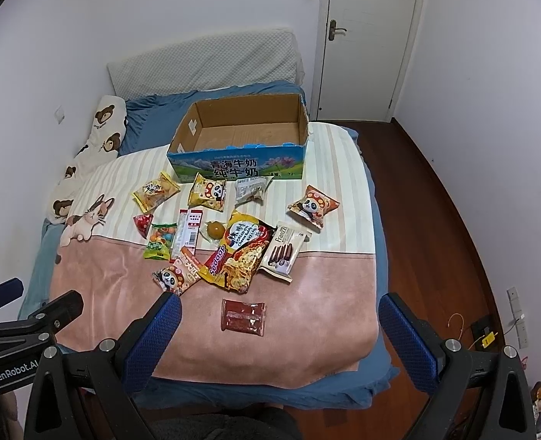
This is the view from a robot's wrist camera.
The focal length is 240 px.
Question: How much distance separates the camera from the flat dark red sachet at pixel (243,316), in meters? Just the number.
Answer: 0.344

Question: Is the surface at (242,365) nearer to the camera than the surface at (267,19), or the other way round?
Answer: surface at (242,365)

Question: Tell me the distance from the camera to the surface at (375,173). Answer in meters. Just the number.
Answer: 1.757

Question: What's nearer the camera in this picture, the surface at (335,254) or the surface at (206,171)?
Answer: surface at (335,254)

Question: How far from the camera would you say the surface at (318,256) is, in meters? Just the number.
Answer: 0.409

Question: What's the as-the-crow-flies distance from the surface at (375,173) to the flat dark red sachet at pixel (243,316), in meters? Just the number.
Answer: 1.746

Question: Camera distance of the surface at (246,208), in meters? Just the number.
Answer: 0.461

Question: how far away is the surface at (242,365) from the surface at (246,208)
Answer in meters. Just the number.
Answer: 0.286

